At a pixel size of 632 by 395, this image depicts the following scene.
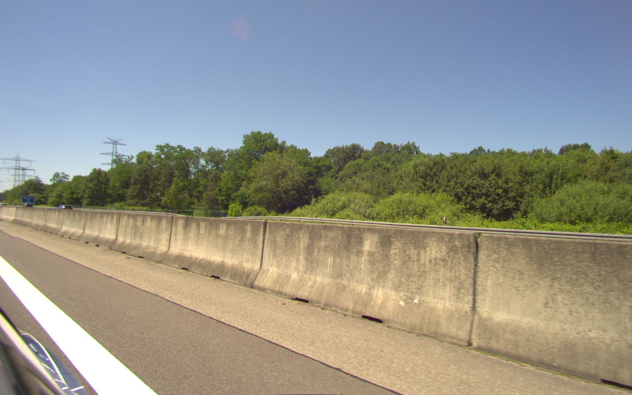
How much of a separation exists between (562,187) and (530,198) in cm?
548

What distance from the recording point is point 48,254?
9.06 m

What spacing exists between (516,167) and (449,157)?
25.4 feet

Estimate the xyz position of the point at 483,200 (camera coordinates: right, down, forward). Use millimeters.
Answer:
(18639, 449, 35599)

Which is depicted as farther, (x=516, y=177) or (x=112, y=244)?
(x=516, y=177)

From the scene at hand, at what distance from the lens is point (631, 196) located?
78.6 feet

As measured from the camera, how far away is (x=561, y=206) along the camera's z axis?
79.1 feet

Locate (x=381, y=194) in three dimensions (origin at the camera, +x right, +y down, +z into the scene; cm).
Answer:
(1048, -24, 4879)

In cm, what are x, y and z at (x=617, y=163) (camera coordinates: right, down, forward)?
(4912, -520, 5263)

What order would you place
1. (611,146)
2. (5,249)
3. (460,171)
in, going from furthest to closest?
(611,146)
(460,171)
(5,249)

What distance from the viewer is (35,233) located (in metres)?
16.0

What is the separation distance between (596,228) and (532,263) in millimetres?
20550

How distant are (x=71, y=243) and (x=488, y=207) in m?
36.7

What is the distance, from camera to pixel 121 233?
10.1 m

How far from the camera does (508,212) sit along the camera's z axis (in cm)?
3606

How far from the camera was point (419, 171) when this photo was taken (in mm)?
42251

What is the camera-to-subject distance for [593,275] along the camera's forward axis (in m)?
2.90

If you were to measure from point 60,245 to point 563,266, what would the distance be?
1375 centimetres

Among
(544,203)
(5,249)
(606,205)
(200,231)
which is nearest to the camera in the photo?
(200,231)

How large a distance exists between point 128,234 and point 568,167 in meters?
39.3

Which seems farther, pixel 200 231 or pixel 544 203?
pixel 544 203

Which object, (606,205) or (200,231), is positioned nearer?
(200,231)

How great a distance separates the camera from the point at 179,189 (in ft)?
208
